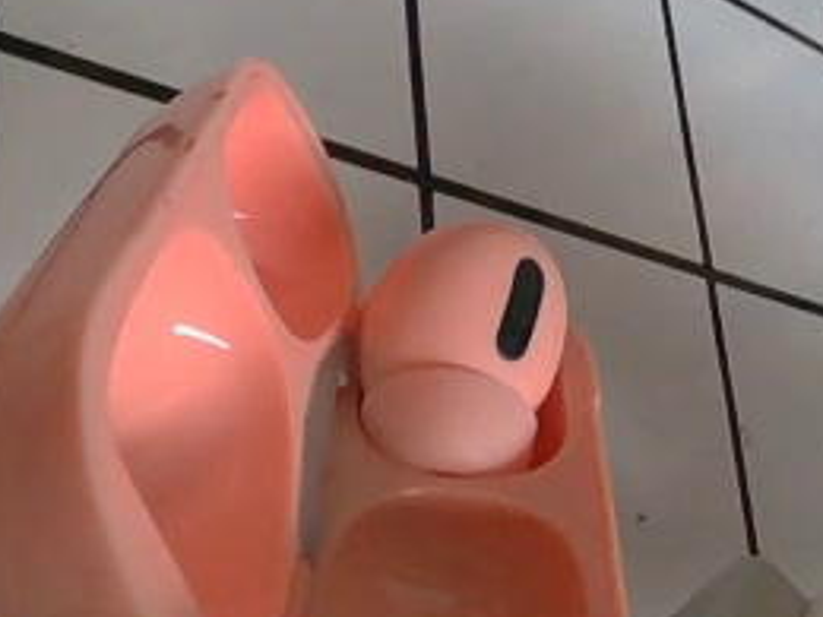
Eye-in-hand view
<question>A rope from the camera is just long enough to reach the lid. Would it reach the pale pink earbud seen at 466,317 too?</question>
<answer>no</answer>
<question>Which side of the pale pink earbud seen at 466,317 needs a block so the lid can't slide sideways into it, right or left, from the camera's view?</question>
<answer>left</answer>
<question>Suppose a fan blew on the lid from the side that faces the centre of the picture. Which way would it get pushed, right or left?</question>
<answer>left</answer>
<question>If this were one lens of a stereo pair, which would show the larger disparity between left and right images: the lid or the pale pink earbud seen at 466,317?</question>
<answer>the lid</answer>
